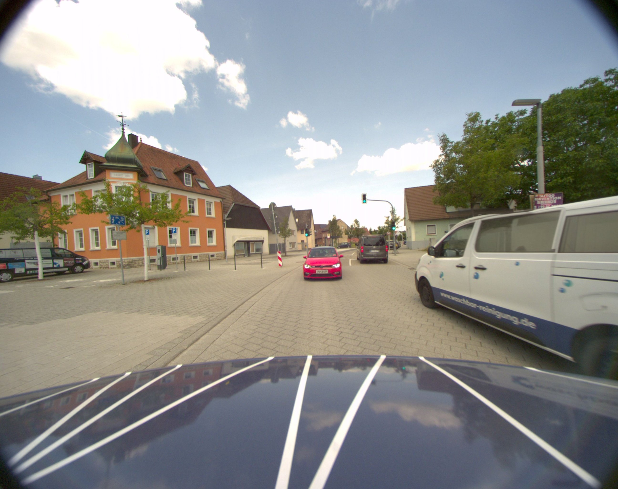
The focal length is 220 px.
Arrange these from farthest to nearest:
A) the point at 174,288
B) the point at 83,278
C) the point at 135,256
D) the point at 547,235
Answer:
1. the point at 135,256
2. the point at 83,278
3. the point at 174,288
4. the point at 547,235

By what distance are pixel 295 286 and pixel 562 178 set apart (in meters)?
25.9

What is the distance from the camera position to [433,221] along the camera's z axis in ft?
101

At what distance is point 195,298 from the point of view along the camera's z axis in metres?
7.07

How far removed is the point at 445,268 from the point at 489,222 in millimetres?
32512

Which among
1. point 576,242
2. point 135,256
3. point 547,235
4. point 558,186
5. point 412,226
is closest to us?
point 576,242

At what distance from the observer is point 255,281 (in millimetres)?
9942

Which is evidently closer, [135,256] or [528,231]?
[528,231]

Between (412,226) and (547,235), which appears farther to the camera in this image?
(412,226)

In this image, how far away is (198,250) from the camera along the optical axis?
78.4 feet

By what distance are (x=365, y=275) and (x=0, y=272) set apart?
20.6 m

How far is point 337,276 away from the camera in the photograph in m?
9.58

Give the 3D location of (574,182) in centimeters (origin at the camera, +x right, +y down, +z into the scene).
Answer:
(2367, -581, 1948)

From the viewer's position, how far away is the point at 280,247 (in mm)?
38683

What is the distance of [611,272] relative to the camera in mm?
1840

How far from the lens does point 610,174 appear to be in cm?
1699

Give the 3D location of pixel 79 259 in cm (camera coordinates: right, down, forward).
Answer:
(-1688, 89, 1589)

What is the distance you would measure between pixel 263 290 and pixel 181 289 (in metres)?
3.70

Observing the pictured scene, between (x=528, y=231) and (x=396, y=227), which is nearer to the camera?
(x=528, y=231)

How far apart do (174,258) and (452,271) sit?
2395cm

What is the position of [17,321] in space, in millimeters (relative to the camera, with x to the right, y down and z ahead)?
(-7303, 1843, 5418)

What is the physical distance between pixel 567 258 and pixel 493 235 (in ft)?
3.52

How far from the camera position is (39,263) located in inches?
509
